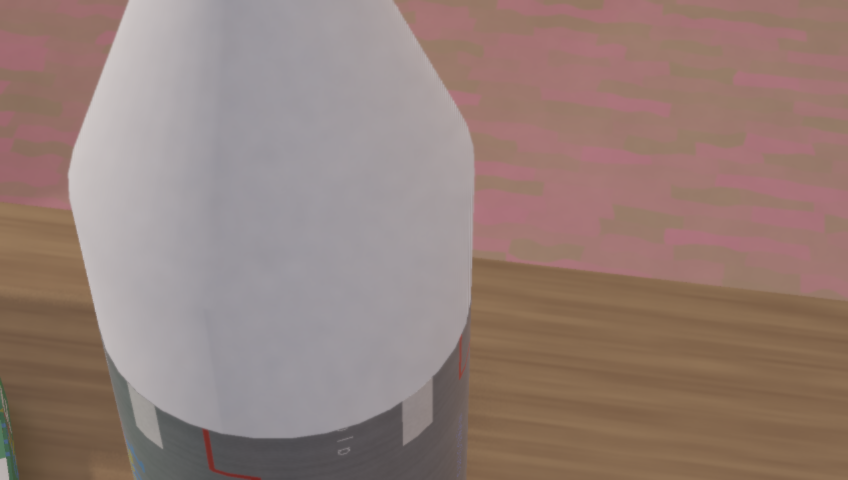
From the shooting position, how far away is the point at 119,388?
0.321 meters

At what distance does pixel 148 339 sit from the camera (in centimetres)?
29.2

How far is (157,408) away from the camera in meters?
0.308

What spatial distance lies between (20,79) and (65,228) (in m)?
1.365

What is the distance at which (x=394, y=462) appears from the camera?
1.053 ft

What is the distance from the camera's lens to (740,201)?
1.718 metres

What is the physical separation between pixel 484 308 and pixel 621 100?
1334mm

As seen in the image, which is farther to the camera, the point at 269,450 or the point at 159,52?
the point at 269,450

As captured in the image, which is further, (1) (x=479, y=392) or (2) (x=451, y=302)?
(1) (x=479, y=392)

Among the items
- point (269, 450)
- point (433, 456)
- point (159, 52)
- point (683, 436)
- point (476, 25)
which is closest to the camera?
point (159, 52)

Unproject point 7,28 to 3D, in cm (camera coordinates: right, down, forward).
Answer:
(-49.6, -25.2, 192.1)

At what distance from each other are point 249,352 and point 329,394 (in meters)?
0.020

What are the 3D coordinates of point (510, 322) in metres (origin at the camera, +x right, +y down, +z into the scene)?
(0.028, 0.027, 0.520)

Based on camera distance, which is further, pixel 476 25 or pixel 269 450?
pixel 476 25

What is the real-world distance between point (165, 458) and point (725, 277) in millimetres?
1370

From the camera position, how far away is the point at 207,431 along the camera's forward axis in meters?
0.305

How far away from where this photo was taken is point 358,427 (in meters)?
0.306

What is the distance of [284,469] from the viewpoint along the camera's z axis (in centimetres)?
31.0

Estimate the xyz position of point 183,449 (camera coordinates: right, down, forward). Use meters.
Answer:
(-0.047, 0.041, 0.314)

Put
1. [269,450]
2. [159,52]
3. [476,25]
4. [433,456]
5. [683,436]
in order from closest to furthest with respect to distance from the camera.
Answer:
1. [159,52]
2. [269,450]
3. [433,456]
4. [683,436]
5. [476,25]

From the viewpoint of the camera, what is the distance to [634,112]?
1.815 m

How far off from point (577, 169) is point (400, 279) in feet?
4.858

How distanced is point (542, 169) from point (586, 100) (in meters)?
0.125
